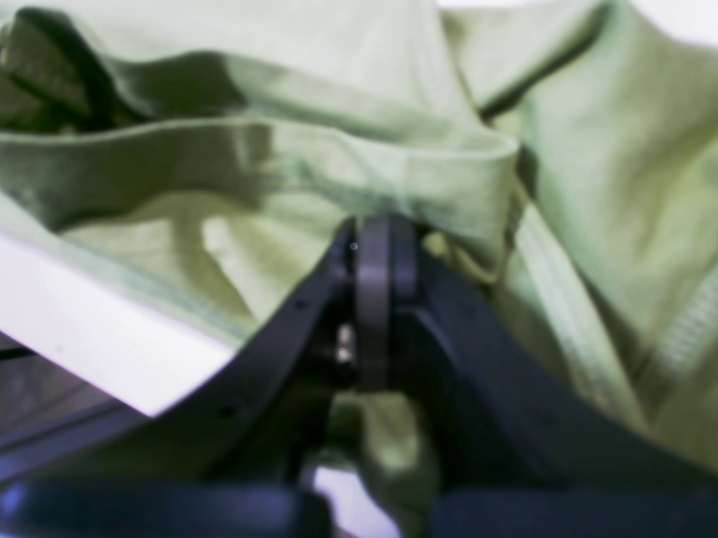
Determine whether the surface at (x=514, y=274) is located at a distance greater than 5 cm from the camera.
yep
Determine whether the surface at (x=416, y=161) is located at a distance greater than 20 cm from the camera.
nope
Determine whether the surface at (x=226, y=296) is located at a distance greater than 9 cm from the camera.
yep
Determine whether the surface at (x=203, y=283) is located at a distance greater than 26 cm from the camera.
nope
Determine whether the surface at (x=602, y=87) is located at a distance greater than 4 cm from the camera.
yep
